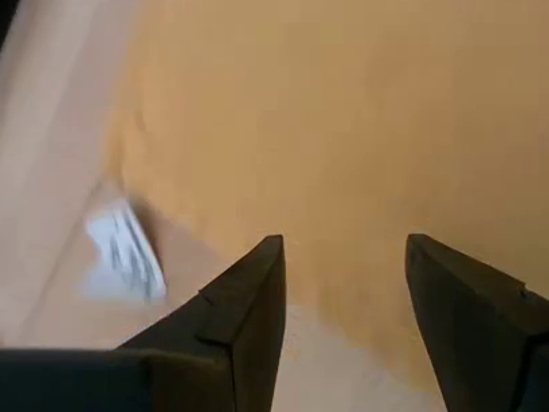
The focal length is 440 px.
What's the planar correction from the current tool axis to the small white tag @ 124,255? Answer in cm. Left by 8.4 centimeters and down by 3.3 centimeters.
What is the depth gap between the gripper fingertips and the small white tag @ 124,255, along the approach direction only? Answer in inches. About 2.5 inches.
